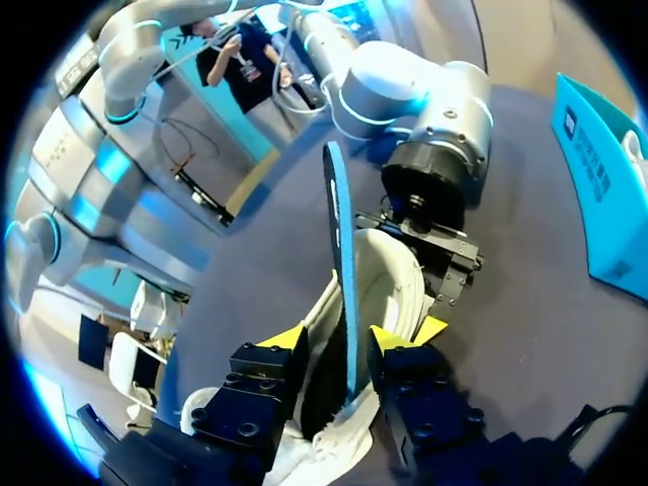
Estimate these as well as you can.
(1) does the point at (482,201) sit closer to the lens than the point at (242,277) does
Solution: yes
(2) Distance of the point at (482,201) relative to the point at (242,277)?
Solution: Straight line: 15.2 inches.
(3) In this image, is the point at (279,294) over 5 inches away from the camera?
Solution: yes
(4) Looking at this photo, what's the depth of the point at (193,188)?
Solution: The point at (193,188) sits about 39.3 inches away.
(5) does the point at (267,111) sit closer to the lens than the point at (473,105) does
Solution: no
